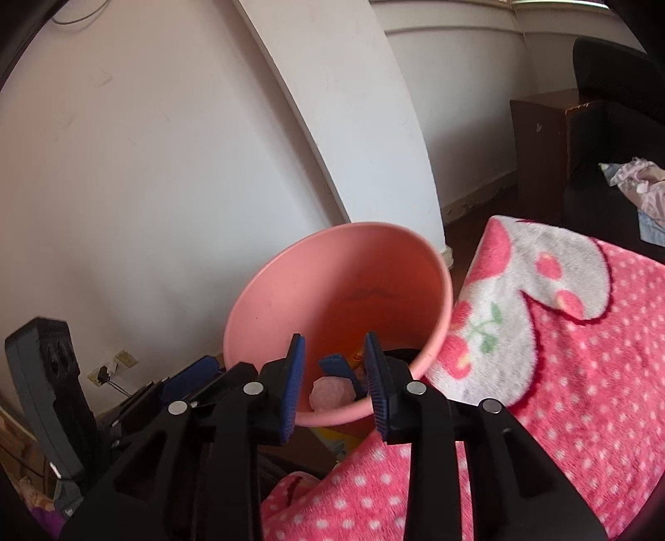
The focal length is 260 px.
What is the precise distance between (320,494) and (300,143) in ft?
2.296

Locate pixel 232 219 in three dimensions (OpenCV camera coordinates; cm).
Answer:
(-28.9, -15.3, 67.7)

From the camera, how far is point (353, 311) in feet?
1.258

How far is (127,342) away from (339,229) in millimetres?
1040

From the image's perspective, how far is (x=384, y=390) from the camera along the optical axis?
3.17 inches

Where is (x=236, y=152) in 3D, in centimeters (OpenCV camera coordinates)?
(-25.5, -31.4, 58.1)

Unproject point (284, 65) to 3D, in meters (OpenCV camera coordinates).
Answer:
(-0.105, -0.438, 0.401)

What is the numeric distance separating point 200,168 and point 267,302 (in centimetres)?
48.7

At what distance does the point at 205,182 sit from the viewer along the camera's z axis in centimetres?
59.6

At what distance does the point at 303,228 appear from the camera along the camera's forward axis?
2.484ft

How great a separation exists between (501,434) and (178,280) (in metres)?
0.869

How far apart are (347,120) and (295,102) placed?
12.7 cm

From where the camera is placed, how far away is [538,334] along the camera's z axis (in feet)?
0.494

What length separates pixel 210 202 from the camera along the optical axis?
24.87 inches

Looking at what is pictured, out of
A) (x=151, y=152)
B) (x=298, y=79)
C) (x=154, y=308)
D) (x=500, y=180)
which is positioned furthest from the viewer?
(x=500, y=180)

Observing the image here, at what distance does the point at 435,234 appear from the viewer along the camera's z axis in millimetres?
773

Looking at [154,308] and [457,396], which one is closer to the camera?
[457,396]

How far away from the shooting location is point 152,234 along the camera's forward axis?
24.29 inches

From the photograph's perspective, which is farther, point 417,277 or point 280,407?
point 417,277

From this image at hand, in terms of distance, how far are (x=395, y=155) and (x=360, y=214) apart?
0.181 meters

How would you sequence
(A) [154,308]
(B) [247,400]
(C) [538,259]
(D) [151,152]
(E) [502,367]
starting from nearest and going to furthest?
(B) [247,400] → (E) [502,367] → (C) [538,259] → (D) [151,152] → (A) [154,308]

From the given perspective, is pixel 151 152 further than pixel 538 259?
Yes

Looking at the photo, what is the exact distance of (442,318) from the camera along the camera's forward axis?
16.7 centimetres
